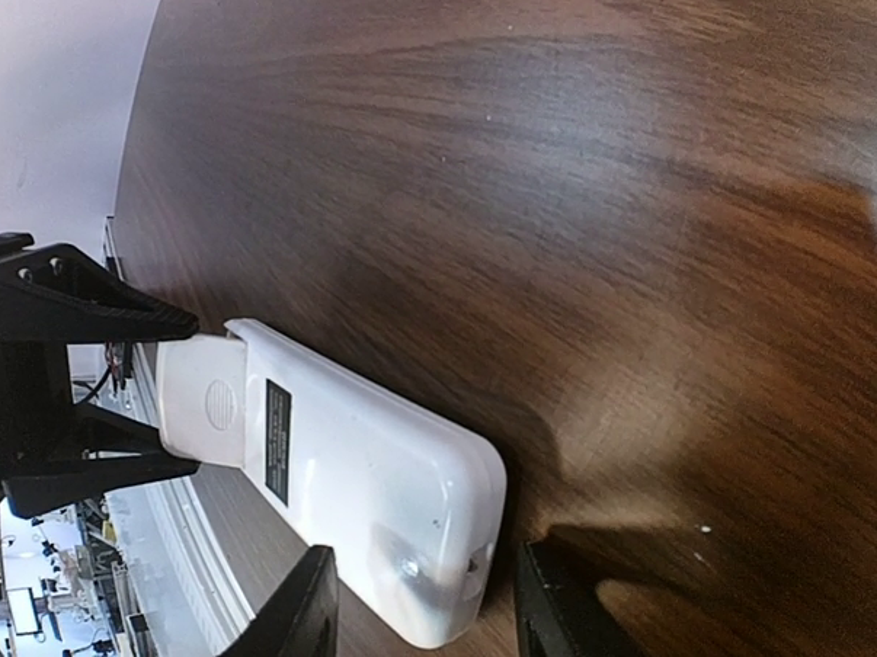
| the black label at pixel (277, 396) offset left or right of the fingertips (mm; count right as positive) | -43 |
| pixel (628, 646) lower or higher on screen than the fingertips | lower |
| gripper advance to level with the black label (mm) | 54 |
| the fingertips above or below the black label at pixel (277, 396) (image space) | below |
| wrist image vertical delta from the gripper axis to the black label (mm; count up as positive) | 7 |
